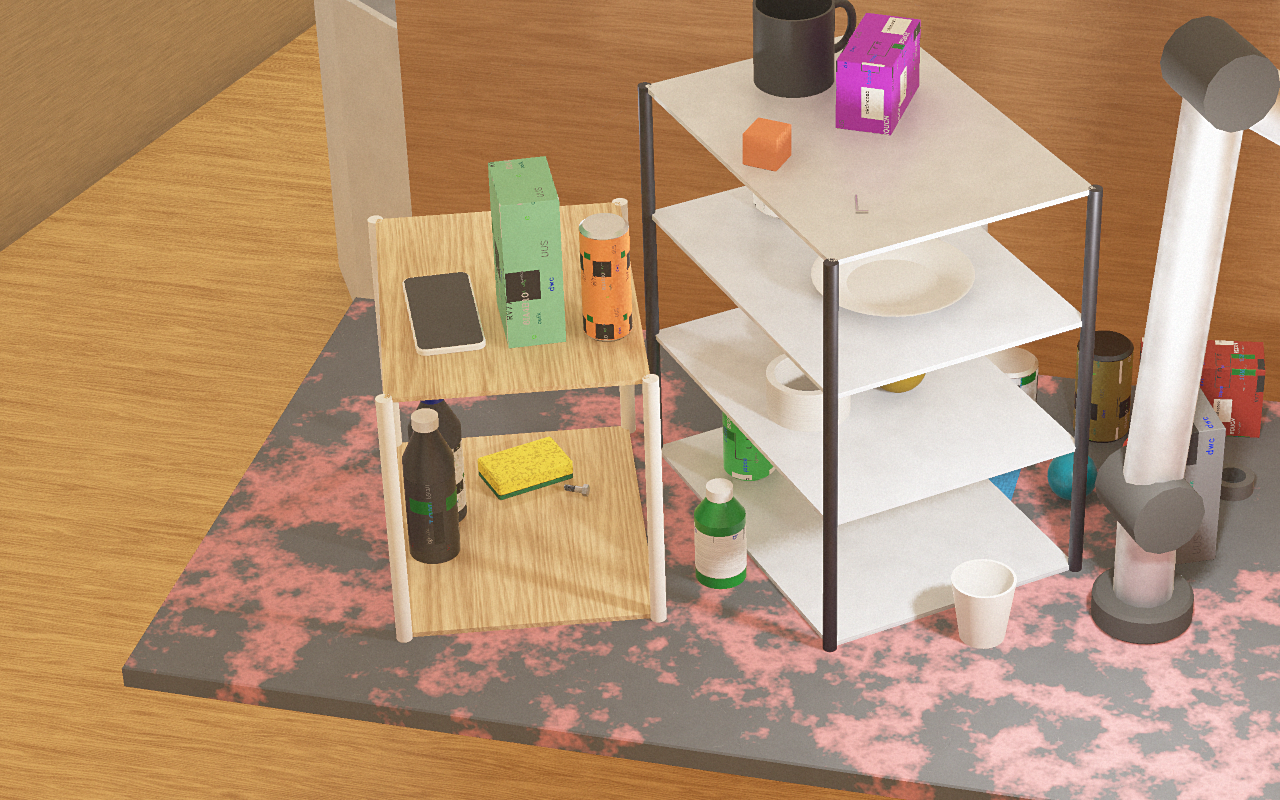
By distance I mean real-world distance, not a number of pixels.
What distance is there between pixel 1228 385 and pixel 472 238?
90.9 centimetres

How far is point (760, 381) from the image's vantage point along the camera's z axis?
12.027 ft

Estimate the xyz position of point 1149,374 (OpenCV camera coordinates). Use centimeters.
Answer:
(53.1, -2.7, 336.5)

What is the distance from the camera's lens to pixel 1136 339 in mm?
4212

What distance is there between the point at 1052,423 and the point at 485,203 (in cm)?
106.5

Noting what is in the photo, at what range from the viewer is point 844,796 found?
177.94 inches

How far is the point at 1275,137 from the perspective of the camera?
10.633ft

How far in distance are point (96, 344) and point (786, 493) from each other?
2.135 m

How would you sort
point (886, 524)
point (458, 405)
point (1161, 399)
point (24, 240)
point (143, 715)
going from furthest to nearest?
point (24, 240) > point (143, 715) > point (458, 405) > point (886, 524) > point (1161, 399)

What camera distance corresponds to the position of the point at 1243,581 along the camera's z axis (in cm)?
360.2

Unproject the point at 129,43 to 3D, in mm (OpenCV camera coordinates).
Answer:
(-953, -666, 6033)

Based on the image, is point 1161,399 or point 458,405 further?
point 458,405

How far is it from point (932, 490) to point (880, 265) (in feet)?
0.856

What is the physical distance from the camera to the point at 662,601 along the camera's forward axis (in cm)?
355.7

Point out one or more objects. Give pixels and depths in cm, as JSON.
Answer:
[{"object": "mug", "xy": [797, 45], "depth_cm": 351.3}, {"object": "can", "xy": [605, 277], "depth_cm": 341.8}]

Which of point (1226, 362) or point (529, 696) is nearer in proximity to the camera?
point (529, 696)

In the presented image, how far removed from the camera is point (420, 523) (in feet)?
11.929

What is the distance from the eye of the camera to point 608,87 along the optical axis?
4.208 metres
